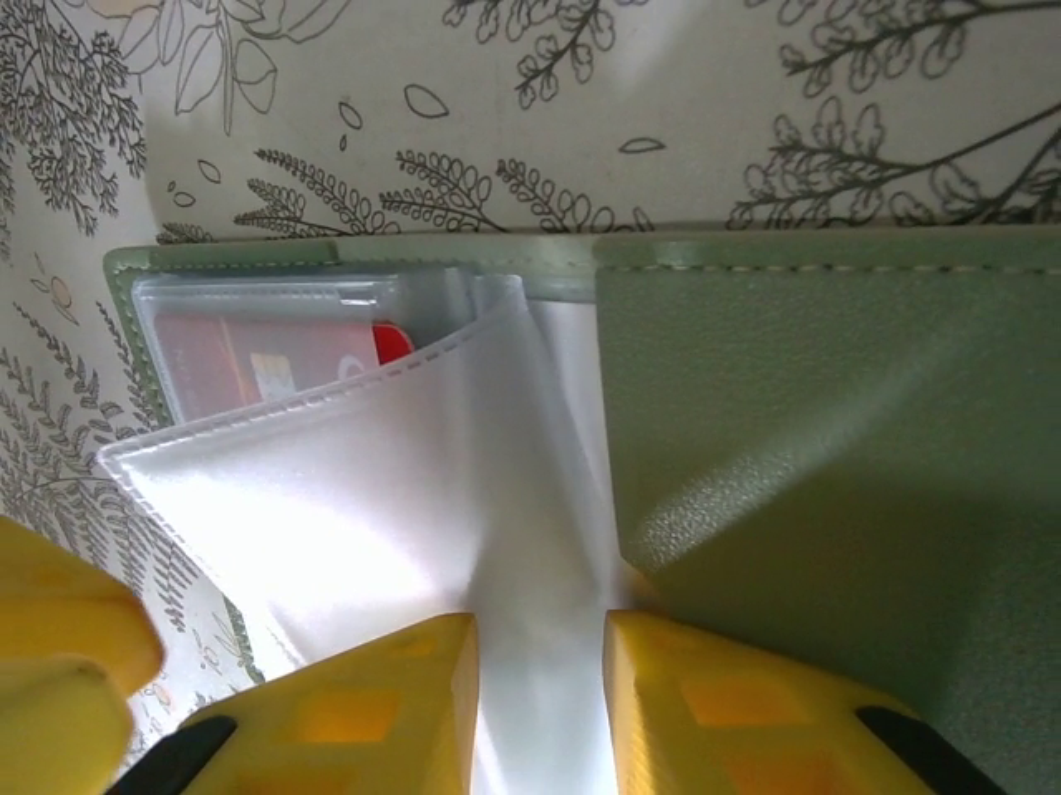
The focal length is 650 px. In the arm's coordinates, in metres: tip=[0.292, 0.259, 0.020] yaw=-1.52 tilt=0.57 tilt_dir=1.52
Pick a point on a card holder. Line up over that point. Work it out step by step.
Card holder: pixel (400, 496)
Where the gripper would land: (543, 643)
Offset right in the image: about -0.016 m
Offset up in the image: about 0.025 m
Image right, in the arm's axes = (cos(yaw), sin(yaw)) = (cos(-1.52), sin(-1.52)) = (0.051, -0.999)
Image up, in the arm's axes = (-sin(yaw), cos(yaw)) = (0.999, 0.051)
Move = offset right * image right + offset up * image up = -0.016 * (0.051, -0.999) + 0.025 * (0.999, 0.051) = (0.024, 0.017) m
Target = tip + move = (0.292, 0.259) + (0.024, 0.017) = (0.316, 0.276) m
Distance to move = sqrt(0.024^2 + 0.017^2) = 0.029 m
Already lined up (within 0.02 m)? 0.029 >= 0.02, so no
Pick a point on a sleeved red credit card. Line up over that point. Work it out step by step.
Sleeved red credit card: pixel (222, 363)
Where the gripper would land: (543, 643)
Offset right in the image: about -0.055 m
Offset up in the image: about 0.036 m
Image right, in the arm's axes = (cos(yaw), sin(yaw)) = (cos(-1.52), sin(-1.52)) = (0.051, -0.999)
Image up, in the arm's axes = (-sin(yaw), cos(yaw)) = (0.999, 0.051)
Move = offset right * image right + offset up * image up = -0.055 * (0.051, -0.999) + 0.036 * (0.999, 0.051) = (0.033, 0.057) m
Target = tip + move = (0.292, 0.259) + (0.033, 0.057) = (0.325, 0.316) m
Distance to move = sqrt(0.033^2 + 0.057^2) = 0.066 m
Already lined up (within 0.02 m)? 0.066 >= 0.02, so no
